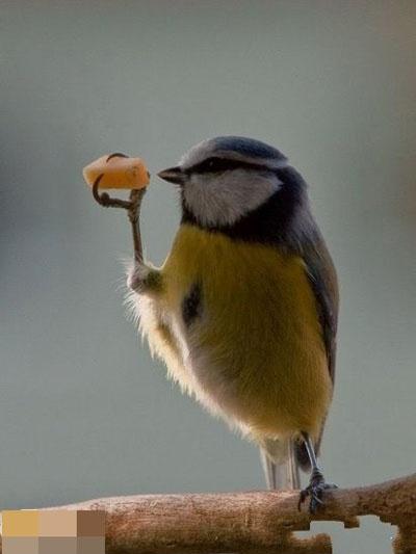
Pick the nearer of the blue tit bird and the spot at pixel (375, 193).
The blue tit bird.
Camera-to-orange food piece range in centimetres?
35.0 cm.
How far does the spot at pixel (151, 227) lie from the point of view of this shot in centimetres?
39.1 cm.
